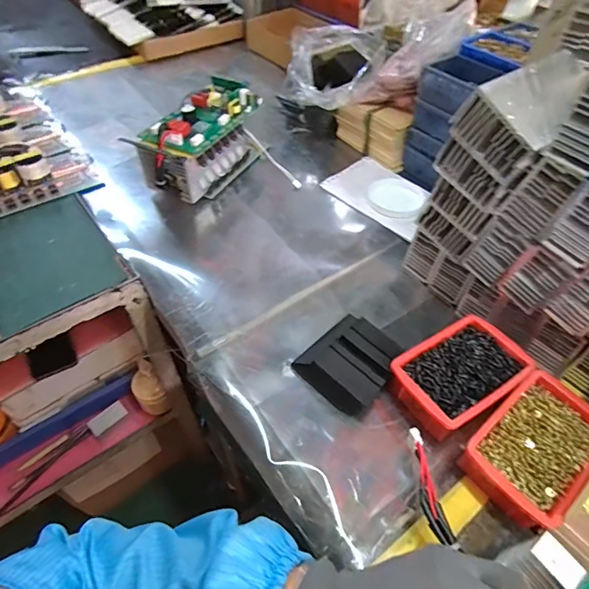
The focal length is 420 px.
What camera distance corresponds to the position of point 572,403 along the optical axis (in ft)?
1.51

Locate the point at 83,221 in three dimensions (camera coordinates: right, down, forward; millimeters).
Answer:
(-347, -119, 682)

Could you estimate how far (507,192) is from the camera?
1.440ft

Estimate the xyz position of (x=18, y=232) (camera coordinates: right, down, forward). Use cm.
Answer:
(-45.0, -10.1, 67.7)

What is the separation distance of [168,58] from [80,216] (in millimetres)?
612

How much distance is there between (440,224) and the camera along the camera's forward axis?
533mm

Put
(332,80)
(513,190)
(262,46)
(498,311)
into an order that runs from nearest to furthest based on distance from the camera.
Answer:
(513,190) → (498,311) → (332,80) → (262,46)

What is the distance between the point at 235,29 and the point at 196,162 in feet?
2.24

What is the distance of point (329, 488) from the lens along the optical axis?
43.2cm

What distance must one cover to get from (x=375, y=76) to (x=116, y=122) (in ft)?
1.70

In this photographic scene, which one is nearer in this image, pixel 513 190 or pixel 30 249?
pixel 513 190

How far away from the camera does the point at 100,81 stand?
0.96 metres

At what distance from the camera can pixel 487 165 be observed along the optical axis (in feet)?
1.36

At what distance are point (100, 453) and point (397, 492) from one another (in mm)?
659

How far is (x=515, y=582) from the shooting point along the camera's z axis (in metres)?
0.26

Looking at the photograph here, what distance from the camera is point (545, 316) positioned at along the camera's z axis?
50.0 cm

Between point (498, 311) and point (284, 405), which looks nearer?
point (284, 405)

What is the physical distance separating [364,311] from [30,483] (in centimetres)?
72.3

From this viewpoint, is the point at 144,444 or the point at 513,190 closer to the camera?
the point at 513,190

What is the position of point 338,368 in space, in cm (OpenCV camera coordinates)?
(5.2, 8.7, 48.9)

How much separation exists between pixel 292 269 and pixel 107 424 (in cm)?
54.2

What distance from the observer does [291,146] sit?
0.85m

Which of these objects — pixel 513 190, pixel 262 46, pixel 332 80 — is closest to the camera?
pixel 513 190
